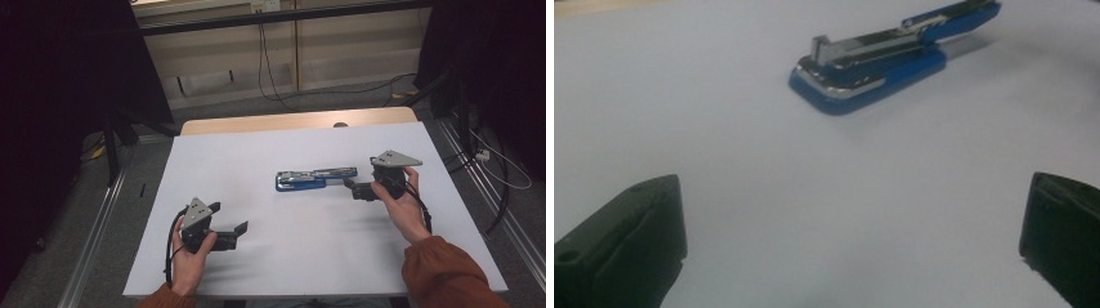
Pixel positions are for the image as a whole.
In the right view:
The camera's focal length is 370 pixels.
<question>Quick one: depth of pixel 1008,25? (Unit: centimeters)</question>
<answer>It's 40.7 cm away.</answer>
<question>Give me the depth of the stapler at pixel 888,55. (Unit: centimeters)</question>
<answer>The depth is 27.6 cm.</answer>
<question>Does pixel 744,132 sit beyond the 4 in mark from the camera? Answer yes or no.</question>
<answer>Yes</answer>
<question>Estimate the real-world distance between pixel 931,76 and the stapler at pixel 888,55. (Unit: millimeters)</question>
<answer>approx 50 mm</answer>
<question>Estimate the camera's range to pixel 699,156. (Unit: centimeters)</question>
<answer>The camera is 20.9 cm from pixel 699,156.</answer>
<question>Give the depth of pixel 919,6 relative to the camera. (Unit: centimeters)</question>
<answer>The camera is 41.8 cm from pixel 919,6.</answer>
